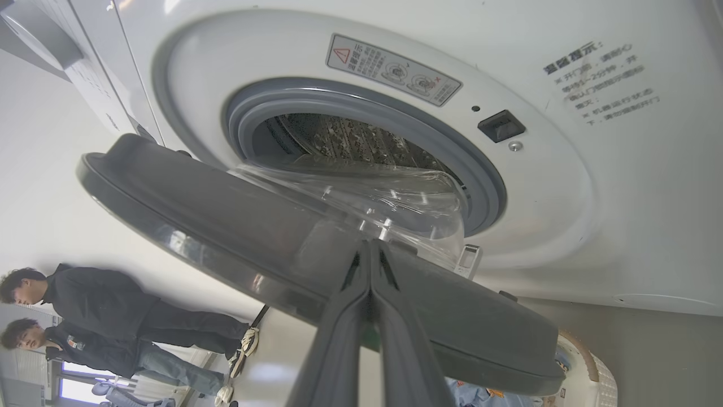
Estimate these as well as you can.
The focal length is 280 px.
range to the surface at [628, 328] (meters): 0.391
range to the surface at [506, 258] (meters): 0.373
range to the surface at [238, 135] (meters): 0.307
